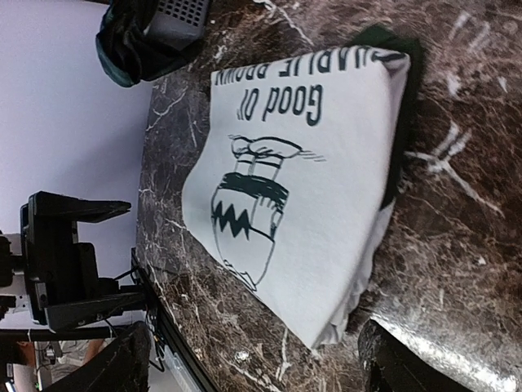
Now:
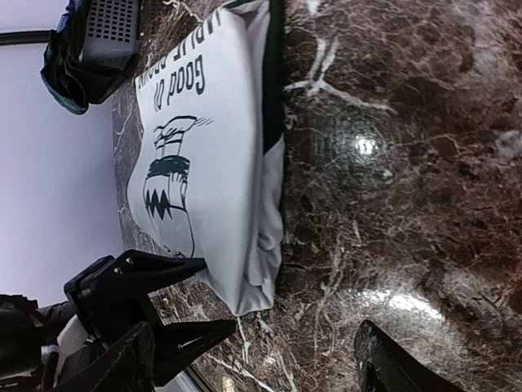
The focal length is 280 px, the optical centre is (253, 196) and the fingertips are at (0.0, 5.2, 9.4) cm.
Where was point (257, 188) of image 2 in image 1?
[367, 244]
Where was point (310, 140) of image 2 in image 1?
[420, 210]
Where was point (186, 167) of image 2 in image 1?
[283, 196]
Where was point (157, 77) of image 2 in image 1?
[247, 83]
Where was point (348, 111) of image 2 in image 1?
[464, 199]
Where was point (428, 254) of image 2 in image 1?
[493, 328]
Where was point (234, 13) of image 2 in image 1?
[385, 67]
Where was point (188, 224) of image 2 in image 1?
[269, 251]
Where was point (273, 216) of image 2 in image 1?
[367, 267]
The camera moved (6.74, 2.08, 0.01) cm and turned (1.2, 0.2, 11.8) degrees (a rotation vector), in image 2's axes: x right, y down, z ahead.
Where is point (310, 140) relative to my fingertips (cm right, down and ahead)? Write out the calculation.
Match in image 1: (420, 210)
Lens distortion: too large to triangulate
Depth: about 14.4 cm
Right of the camera = (x - centre x) * depth / focal length = (310 - 253) * 14.4 / 280 = 2.9 cm
Down from the camera = (y - centre y) * depth / focal length = (140 - 196) * 14.4 / 280 = -2.9 cm
From the fingertips = (right, down, depth) - fingertips = (2.9, -2.9, 14.4) - (0.0, 5.2, 9.4) = (2.9, -8.1, 5.0) cm
If I closed now, would that point be between the fingertips? no
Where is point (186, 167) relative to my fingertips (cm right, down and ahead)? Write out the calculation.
Match in image 1: (283, 196)
Lens distortion: small
Corrected for the turn = (283, 196) rotated by (-1.2, -0.2, -11.8) degrees = (282, 196)
Shift in x = 282 - 186 = 96 px
Pixels from centre = 282 - 253 = 29 px
Depth = (focal length * move right - pixels from centre * move ahead) / shift = (280 * 6.74 - 29 * 0.01) / 96 = (1887.2 - 0.29) / 96 = 1886.91 / 96 = 19.7 cm
Right of the camera = (x - centre x) * depth / focal length = (186 - 253) * 19.7 / 280 = -4.7 cm
Down from the camera = (y - centre y) * depth / focal length = (167 - 196) * 19.7 / 280 = -2.0 cm
From the fingertips = (right, down, depth) - fingertips = (-4.7, -2.0, 19.7) - (0.0, 5.2, 9.4) = (-4.7, -7.2, 10.3) cm
If I closed now, would that point be between the fingertips? no
